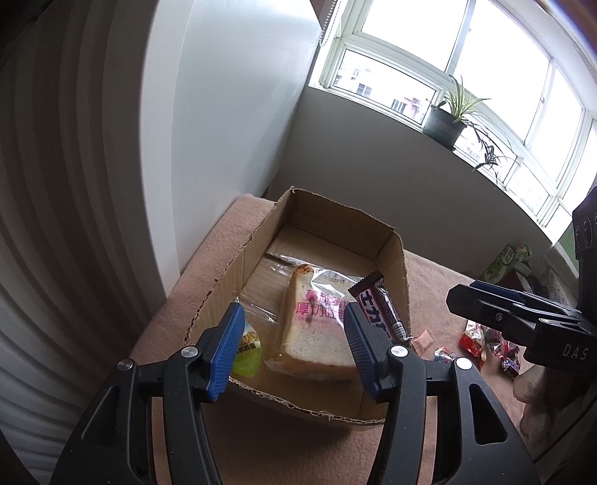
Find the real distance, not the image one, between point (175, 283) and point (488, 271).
129.9 centimeters
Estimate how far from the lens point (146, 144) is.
10.9 centimeters
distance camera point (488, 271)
86.2 centimeters
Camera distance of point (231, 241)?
30.4 centimeters
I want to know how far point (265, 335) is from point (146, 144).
19.0 centimeters
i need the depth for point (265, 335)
20.9 centimeters
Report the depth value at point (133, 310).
26.6 centimeters
